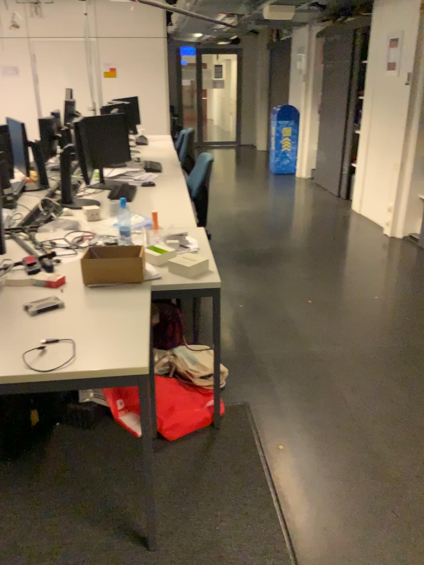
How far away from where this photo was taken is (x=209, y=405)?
7.40ft

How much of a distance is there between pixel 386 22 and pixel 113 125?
2696mm

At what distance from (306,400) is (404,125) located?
3138 millimetres

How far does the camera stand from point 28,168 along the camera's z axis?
336 centimetres

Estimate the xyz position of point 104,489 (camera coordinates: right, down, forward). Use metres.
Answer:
(-0.42, 0.80, 1.90)

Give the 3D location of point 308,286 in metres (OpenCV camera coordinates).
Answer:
(0.74, 0.03, 3.76)

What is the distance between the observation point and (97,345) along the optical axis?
4.91ft

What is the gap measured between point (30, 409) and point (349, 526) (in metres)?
1.43

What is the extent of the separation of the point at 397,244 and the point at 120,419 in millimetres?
3384

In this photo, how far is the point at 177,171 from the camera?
4263 millimetres

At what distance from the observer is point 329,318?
3.27 metres

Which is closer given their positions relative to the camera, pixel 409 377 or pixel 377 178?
pixel 409 377

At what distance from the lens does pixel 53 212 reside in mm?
3043

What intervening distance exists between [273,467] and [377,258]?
276 cm

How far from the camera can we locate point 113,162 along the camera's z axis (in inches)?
149

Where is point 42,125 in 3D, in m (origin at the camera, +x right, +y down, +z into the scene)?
(-1.42, -1.32, 4.11)

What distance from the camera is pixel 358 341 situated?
2.98m

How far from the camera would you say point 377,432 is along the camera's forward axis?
221cm

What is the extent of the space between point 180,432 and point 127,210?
1.36m

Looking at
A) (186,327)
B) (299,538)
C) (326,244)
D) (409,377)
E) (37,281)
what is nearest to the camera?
(299,538)

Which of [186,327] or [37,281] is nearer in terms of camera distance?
[37,281]

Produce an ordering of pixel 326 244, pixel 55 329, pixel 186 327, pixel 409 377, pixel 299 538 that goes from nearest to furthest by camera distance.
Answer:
pixel 55 329 < pixel 299 538 < pixel 409 377 < pixel 186 327 < pixel 326 244

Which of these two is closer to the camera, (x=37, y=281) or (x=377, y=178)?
(x=37, y=281)
